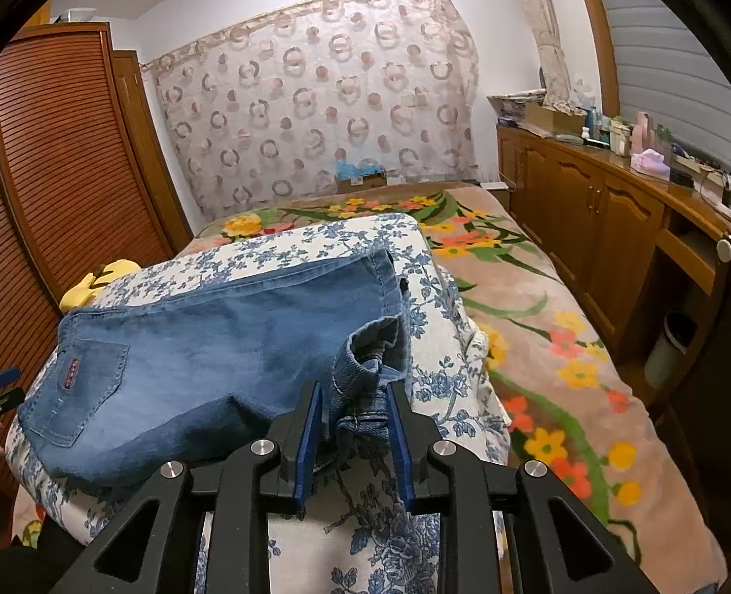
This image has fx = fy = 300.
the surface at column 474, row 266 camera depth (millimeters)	701
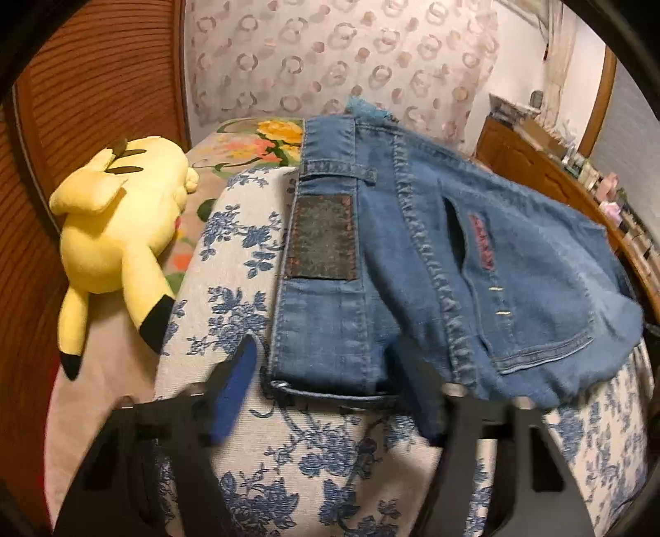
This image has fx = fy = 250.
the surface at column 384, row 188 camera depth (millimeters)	170
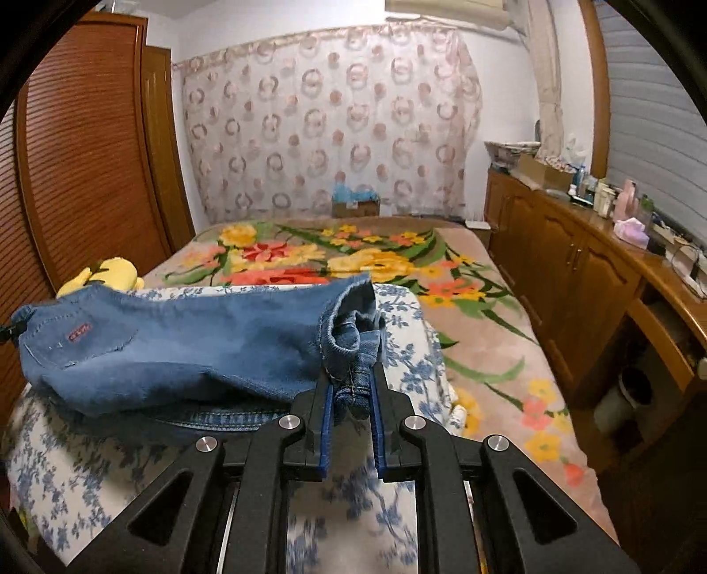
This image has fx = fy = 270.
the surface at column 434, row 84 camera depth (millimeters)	1449
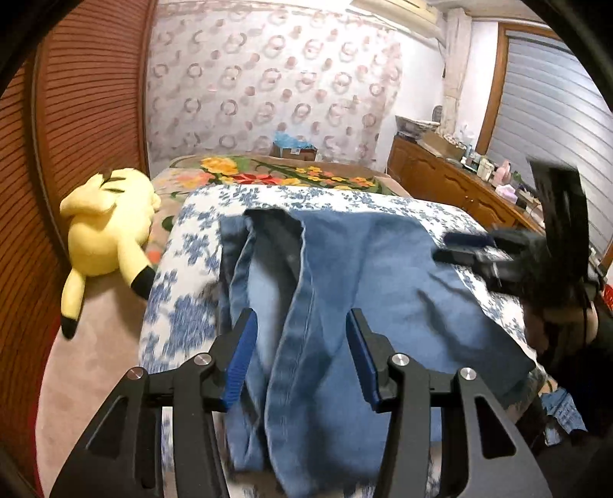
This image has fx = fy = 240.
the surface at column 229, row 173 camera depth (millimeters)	1068
